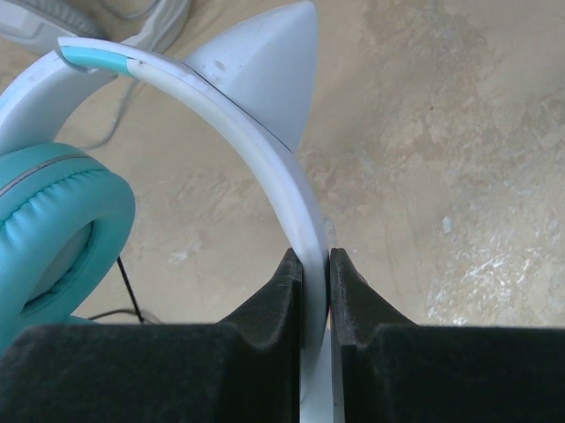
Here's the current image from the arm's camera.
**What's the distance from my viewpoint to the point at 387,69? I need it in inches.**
Somewhere near 15 inches.

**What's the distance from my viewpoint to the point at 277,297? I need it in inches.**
Somewhere near 4 inches.

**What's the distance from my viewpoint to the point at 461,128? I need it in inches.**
Somewhere near 14 inches.

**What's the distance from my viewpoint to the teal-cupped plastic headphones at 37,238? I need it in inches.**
Somewhere near 5 inches.

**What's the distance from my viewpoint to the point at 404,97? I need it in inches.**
Somewhere near 15 inches.

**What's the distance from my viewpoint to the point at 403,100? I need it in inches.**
Somewhere near 15 inches.

